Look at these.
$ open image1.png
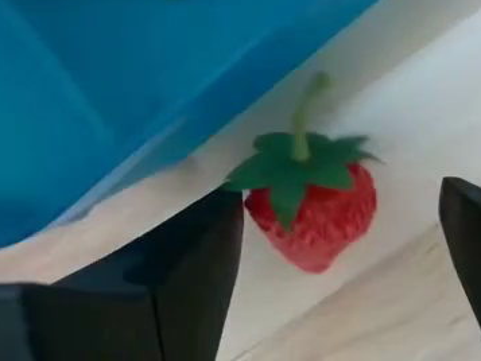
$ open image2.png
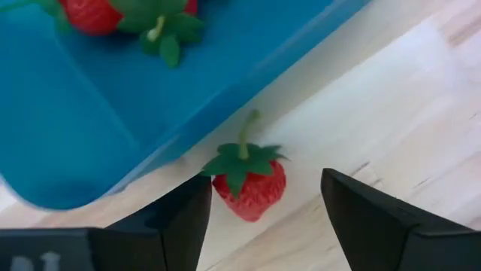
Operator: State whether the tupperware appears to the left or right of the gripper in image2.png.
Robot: left
